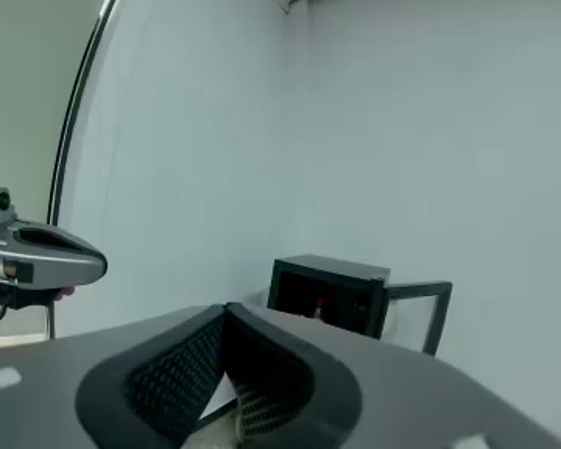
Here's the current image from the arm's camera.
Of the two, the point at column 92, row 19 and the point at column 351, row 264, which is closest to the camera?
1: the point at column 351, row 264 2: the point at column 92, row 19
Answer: 2
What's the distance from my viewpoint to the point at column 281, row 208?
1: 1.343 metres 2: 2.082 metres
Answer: 1
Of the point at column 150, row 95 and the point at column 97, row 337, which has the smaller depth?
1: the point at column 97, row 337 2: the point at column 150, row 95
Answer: 1
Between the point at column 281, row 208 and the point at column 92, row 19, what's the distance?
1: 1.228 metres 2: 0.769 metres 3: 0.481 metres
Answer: 1
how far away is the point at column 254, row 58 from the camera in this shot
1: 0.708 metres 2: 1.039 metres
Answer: 2
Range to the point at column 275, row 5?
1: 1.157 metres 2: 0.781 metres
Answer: 1
